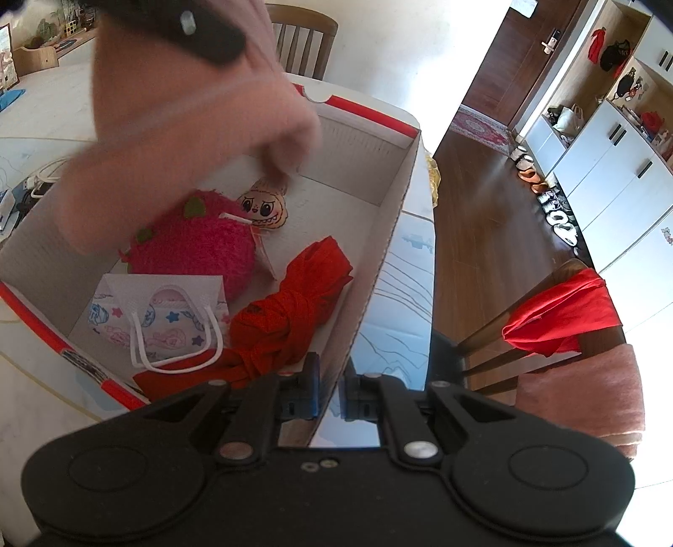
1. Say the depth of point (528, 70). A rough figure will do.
It's about 1817 millimeters away.
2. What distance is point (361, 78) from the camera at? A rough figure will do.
Roughly 1025 millimeters from the viewpoint.
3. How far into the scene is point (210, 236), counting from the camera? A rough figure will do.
Approximately 191 millimeters.
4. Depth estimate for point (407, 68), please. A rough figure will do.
The camera is 953 millimeters from point (407, 68).
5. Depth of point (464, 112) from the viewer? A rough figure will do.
Looks like 2223 millimeters.
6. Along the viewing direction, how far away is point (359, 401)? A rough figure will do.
It's about 95 millimeters away.
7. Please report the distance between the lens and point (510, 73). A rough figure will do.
Maybe 1908 millimeters.
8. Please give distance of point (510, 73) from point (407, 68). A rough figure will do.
Roughly 1912 millimeters in a straight line.
